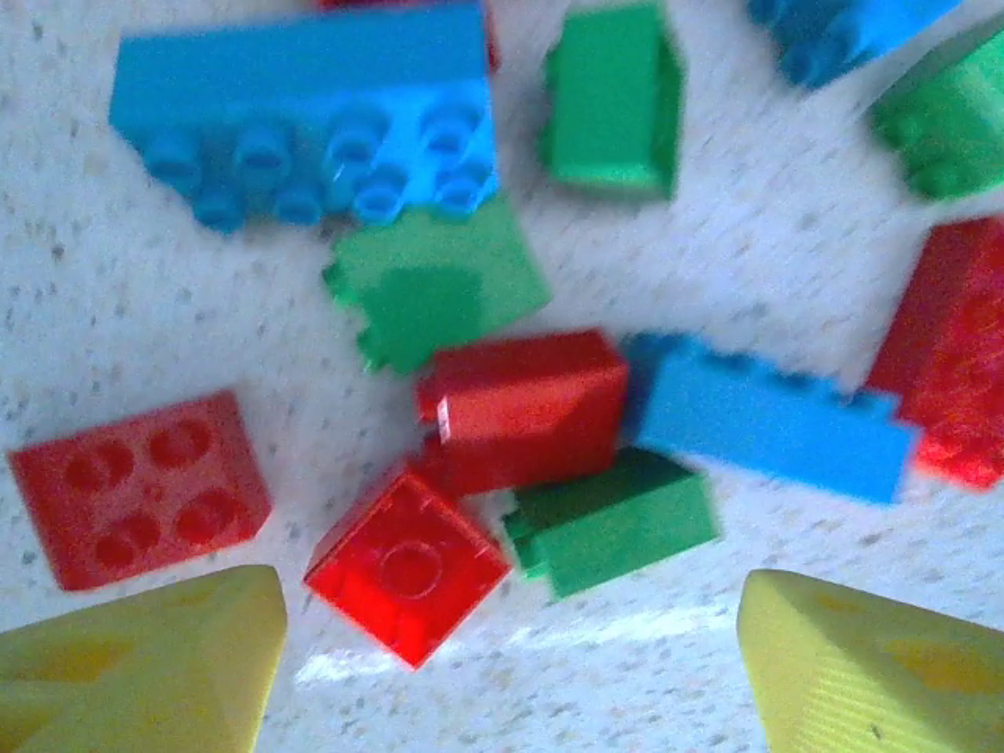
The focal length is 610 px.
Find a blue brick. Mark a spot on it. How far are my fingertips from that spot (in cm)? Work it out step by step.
Where the fingertips would meet: pixel (510, 600), depth ~ 9.3 cm
Blue brick: pixel (347, 110), depth ~ 10.0 cm
Forward = object depth - fingertip depth = 10.0 - 9.3 = 0.7 cm
Right of the fingertips ~ -2.7 cm
Down from the fingertips ~ -7.8 cm
Total distance = sqrt(forward**2 + right**2 + down**2) = sqrt(0.7**2 + (-2.7)**2 + (-7.8)**2) = 8.3 cm
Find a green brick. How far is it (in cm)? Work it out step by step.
Pixel: (587, 532)
Edge pixels: (516, 554), (703, 481)
Span in pixels = sqrt((703 - 516)**2 + (554 - 481)**2) = 201 px
Physical span ~ 4.2 cm
Distance from the camera = focal length * physical span / span in pixels = 610 * 4.2 / 201 = 12.7 cm
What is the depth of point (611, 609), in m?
0.16
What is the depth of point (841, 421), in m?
0.13
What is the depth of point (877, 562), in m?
0.17
